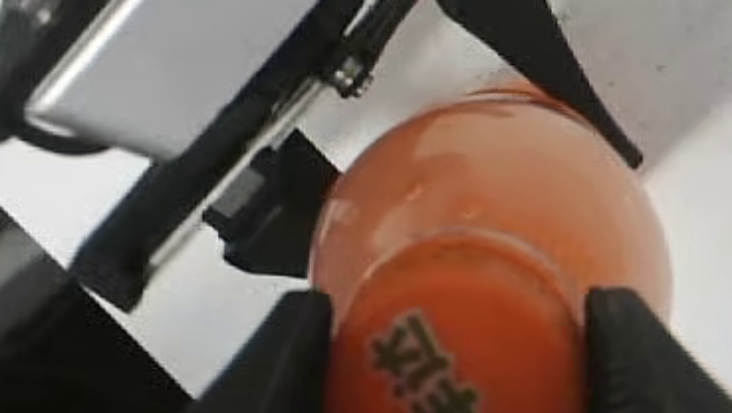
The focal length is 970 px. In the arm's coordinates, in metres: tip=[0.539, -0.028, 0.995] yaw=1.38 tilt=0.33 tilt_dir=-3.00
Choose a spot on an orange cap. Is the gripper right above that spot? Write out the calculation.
Orange cap: pixel (461, 404)
Spot straight below the gripper: (461, 366)
Offset right in the image ≈ 0.002 m
Offset up in the image ≈ 0.002 m
Image right, in the arm's axes = (cos(yaw), sin(yaw)) = (cos(1.38), sin(1.38)) = (0.190, 0.982)
Image up, in the arm's axes = (-sin(yaw), cos(yaw)) = (-0.982, 0.190)
Move = offset right × image right + offset up × image up = 0.002 × (0.190, 0.982) + 0.002 × (-0.982, 0.190) = (-0.002, 0.002) m
New position = tip + move = (0.539, -0.028) + (-0.002, 0.002) = (0.537, -0.026) m
Length of the move = √((-0.002)² + 0.002²) = 0.003 m
Lined up (within 0.02 m)? 0.003 < 0.02, so yes
